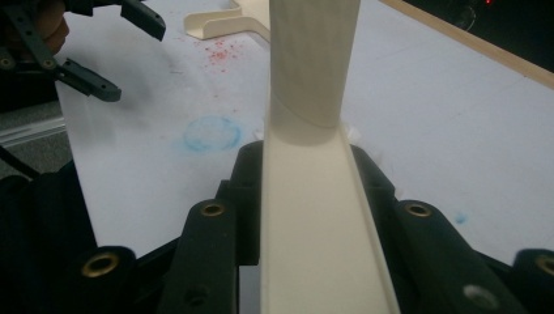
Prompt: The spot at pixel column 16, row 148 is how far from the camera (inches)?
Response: approx. 43.6 inches

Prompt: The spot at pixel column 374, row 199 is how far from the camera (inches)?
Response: approx. 3.2 inches

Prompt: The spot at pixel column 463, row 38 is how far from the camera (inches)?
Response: approx. 18.0 inches

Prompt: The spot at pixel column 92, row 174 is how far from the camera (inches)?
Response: approx. 8.4 inches

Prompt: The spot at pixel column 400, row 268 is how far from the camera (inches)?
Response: approx. 2.6 inches

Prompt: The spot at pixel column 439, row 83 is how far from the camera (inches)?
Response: approx. 13.2 inches

